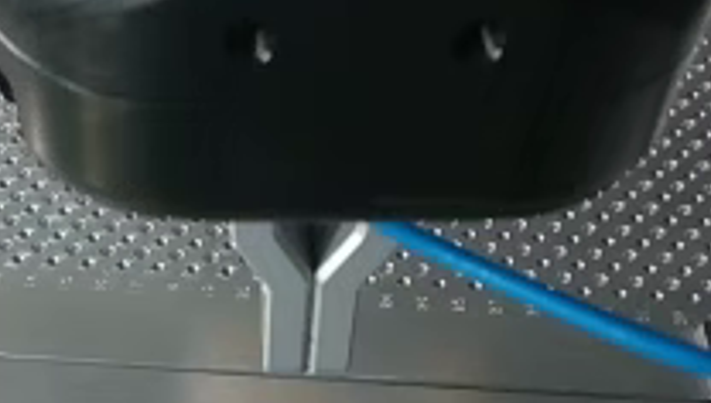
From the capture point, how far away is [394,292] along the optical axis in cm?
58.7

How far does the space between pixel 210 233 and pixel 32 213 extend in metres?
0.106

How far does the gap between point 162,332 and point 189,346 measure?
0.017 m

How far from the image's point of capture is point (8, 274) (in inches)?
22.14

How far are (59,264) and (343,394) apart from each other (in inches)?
7.00

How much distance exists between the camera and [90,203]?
2.002 feet

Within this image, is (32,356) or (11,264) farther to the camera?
(11,264)

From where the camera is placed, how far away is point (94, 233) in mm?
592

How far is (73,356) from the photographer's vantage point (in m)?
0.528

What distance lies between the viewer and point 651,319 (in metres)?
0.592

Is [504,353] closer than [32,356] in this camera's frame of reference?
No

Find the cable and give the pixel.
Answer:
[623,343]

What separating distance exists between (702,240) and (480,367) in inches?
6.79

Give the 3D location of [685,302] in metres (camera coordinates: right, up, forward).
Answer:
(0.182, -0.057, 0.604)

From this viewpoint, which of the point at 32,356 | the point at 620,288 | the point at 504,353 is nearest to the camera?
the point at 32,356

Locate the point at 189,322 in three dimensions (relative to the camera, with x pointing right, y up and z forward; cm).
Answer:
(-8.9, -6.5, 55.3)

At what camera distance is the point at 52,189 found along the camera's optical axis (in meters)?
0.614

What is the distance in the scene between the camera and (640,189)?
66.7cm
